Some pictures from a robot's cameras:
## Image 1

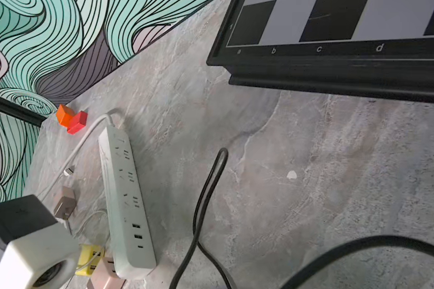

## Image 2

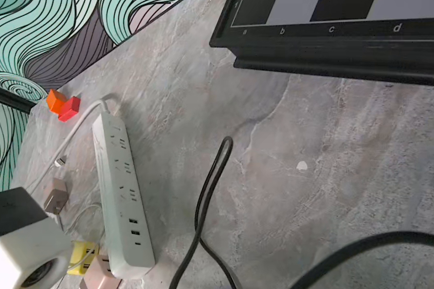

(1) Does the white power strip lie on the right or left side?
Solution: left
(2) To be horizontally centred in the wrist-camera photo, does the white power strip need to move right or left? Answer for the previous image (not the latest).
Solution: right
